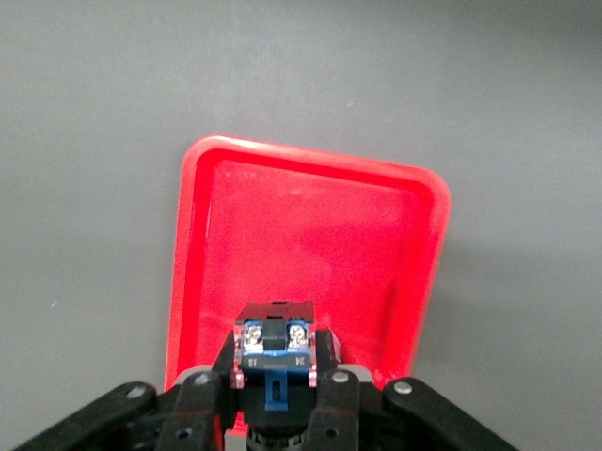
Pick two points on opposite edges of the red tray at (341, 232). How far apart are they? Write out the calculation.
Real span ≈ 26.6 cm
Edge pixels: (175, 261), (432, 282)
Apparent span = sqrt((432 - 175)^2 + (282 - 261)^2) = 258 px
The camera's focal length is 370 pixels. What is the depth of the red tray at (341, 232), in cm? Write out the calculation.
Distance from the camera = focal length * real span / apparent span = 370 * 26.6 / 258 = 38.1 cm
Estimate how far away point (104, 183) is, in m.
0.40
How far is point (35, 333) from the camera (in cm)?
44.7
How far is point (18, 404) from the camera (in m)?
0.47
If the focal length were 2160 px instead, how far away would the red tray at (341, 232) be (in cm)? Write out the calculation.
Distance from the camera = focal length * real span / apparent span = 2160 * 26.6 / 258 = 222.7 cm
